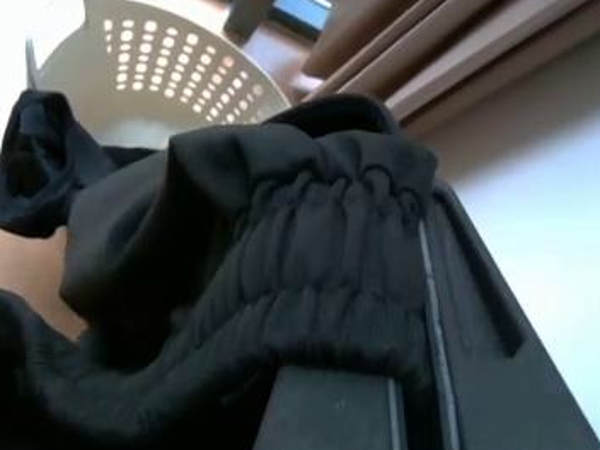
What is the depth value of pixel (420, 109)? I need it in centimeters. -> 115.6 cm
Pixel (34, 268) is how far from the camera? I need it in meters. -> 1.068 m
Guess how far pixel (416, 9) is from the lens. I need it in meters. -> 0.999 m
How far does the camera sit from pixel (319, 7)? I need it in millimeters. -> 1394 mm
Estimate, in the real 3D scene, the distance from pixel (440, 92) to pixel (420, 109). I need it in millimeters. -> 105 mm
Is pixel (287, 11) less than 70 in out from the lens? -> yes
